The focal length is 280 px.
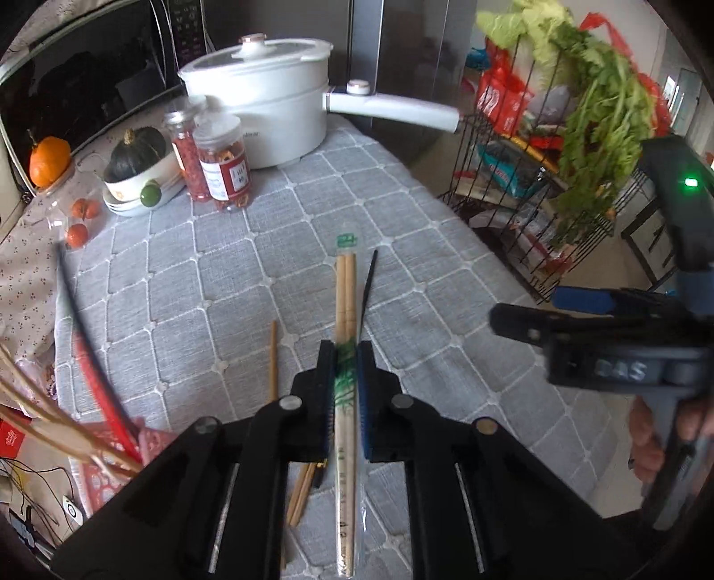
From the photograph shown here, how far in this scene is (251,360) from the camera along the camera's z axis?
0.234 m

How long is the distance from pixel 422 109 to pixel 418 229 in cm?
18.6

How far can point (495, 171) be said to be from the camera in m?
0.373

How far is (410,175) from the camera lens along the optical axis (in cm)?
39.7

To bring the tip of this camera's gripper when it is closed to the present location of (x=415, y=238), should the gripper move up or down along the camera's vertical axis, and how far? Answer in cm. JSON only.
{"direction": "up", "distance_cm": 8.6}

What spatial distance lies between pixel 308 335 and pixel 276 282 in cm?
6.9

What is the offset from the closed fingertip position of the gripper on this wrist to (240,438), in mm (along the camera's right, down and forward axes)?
(-29, 10, -66)

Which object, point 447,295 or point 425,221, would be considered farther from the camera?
point 425,221

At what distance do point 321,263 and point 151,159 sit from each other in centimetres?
29.9

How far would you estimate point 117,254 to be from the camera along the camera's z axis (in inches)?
11.38

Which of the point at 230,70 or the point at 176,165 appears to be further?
the point at 176,165

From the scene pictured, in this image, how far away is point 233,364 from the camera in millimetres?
231

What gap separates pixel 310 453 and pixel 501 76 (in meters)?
0.461

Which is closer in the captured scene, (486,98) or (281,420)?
(281,420)

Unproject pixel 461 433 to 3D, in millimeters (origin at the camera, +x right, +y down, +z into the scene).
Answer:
(33, 43, 63)

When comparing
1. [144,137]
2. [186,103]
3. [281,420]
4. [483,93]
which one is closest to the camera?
[281,420]

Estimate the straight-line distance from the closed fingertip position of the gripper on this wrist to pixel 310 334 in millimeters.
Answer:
126

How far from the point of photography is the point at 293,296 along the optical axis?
0.274 metres

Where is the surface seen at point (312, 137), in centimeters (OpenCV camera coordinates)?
(-5.0, -22.0, 38.0)

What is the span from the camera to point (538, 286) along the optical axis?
0.412 m

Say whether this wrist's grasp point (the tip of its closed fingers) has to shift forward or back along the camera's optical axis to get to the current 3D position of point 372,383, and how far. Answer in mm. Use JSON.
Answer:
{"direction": "back", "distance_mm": 44}

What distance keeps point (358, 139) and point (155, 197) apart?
1.120ft

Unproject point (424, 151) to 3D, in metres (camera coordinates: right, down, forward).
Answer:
(0.314, -0.515, 0.973)

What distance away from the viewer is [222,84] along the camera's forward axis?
0.804 feet

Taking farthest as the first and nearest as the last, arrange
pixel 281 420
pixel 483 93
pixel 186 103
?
pixel 483 93, pixel 186 103, pixel 281 420

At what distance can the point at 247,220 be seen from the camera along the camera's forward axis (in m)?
0.329

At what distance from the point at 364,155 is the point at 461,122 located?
0.166 m
